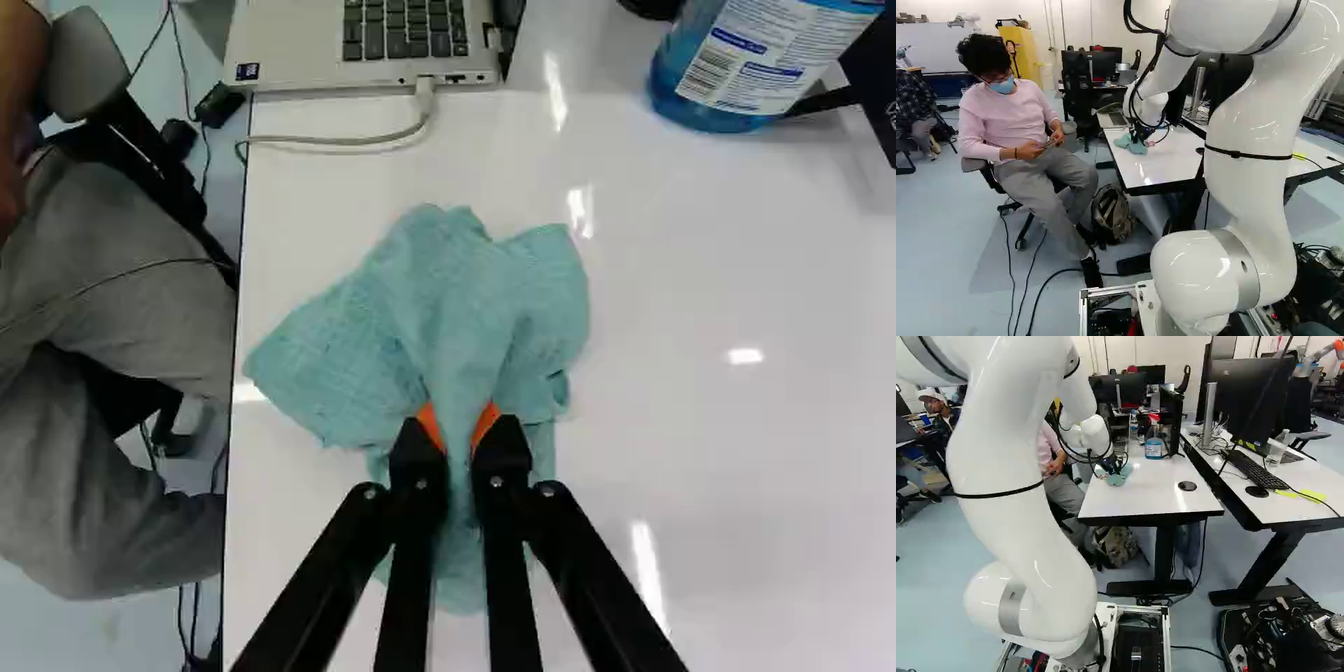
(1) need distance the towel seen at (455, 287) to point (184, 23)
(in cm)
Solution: About 208.7 centimeters.
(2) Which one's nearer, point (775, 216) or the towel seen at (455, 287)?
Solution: The towel seen at (455, 287).
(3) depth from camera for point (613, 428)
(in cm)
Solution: About 20.6 centimeters.
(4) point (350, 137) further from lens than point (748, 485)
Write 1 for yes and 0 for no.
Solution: 1
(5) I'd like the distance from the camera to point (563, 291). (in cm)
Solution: About 18.6 centimeters.
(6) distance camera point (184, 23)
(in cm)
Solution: About 131.5 centimeters.
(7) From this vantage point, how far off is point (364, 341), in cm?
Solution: About 18.0 centimeters.
